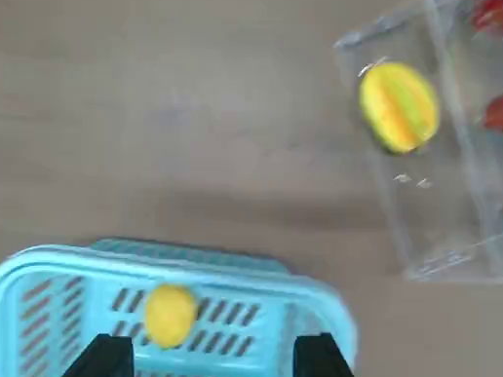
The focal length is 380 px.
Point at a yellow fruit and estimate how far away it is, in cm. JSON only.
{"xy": [171, 306], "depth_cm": 45.0}
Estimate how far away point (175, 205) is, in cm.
47.9
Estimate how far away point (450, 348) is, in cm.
52.9
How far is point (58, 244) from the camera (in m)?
0.49
